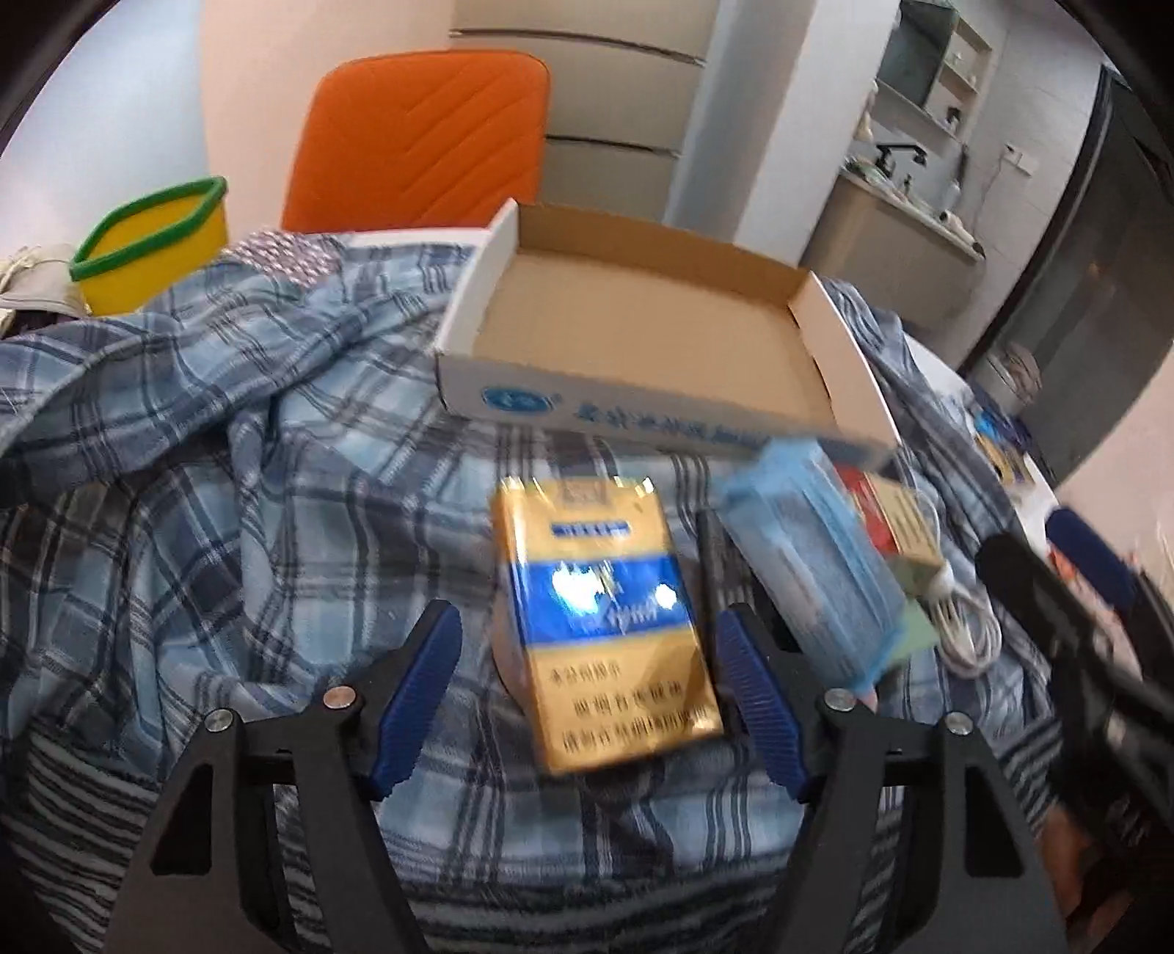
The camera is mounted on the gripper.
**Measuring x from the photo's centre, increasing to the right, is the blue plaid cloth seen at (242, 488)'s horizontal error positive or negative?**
negative

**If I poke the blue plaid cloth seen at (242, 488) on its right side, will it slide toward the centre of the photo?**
no

